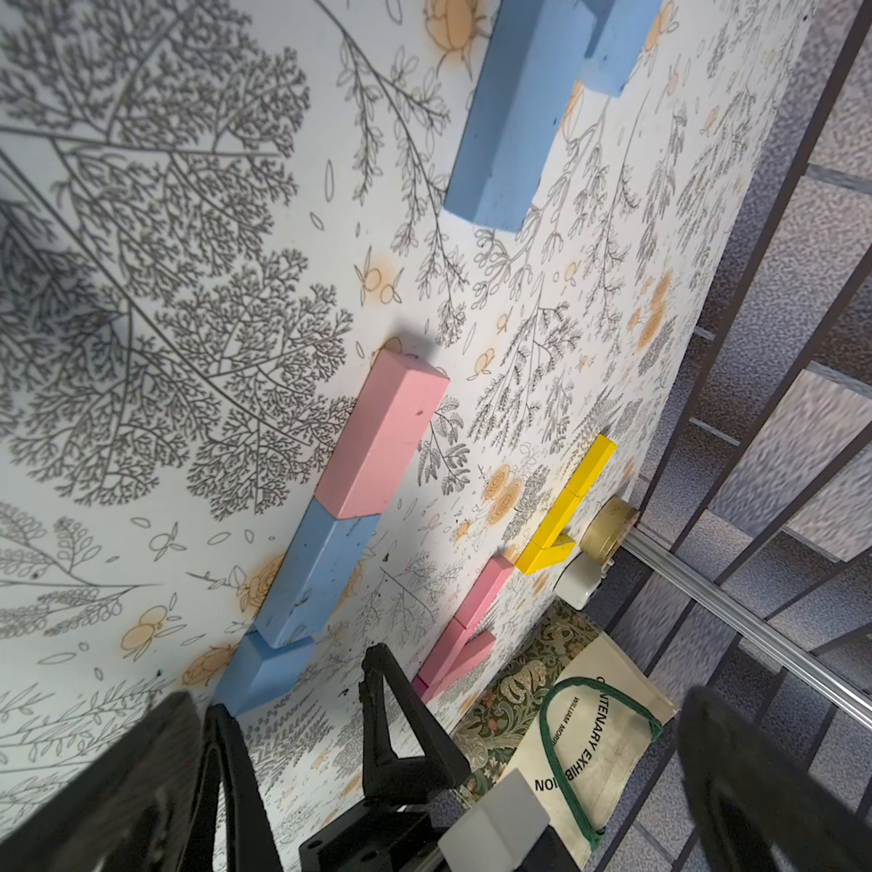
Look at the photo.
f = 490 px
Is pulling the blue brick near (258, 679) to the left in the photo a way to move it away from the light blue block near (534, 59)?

yes

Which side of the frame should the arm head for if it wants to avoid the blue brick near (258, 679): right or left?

right

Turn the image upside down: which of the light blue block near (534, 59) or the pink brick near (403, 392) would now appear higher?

the pink brick

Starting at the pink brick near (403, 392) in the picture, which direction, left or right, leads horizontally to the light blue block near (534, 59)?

right

